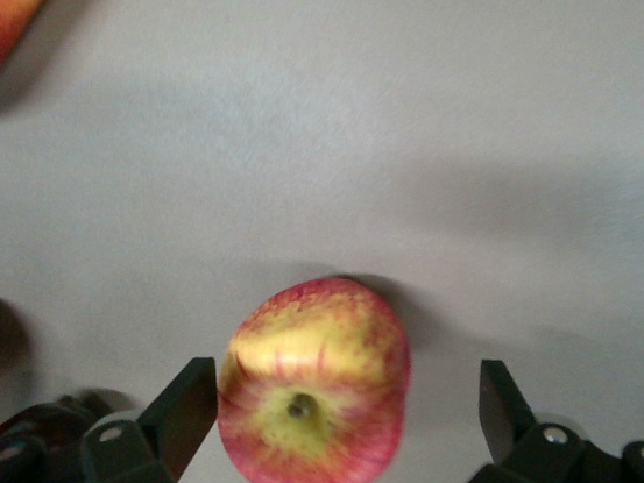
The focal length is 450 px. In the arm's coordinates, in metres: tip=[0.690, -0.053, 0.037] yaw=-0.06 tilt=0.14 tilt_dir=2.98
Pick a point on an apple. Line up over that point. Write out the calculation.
Apple: at (317, 369)
Spot straight below the gripper: (348, 385)
Offset right in the picture: about -0.005 m
Offset up in the picture: about 0.015 m
Picture right, in the arm's axes = (cos(yaw), sin(yaw)) = (cos(-0.06), sin(-0.06)) = (0.998, -0.060)
Picture up, in the arm's axes = (-sin(yaw), cos(yaw)) = (0.060, 0.998)
Move = offset right * picture right + offset up * picture up = -0.005 * (0.998, -0.060) + 0.015 * (0.060, 0.998) = (-0.004, 0.015) m
New position = tip + move = (0.690, -0.053) + (-0.004, 0.015) = (0.686, -0.038) m
Length of the move = sqrt((-0.004)^2 + 0.015^2) = 0.016 m
Already lined up (within 0.02 m)? 0.016 < 0.02, so yes
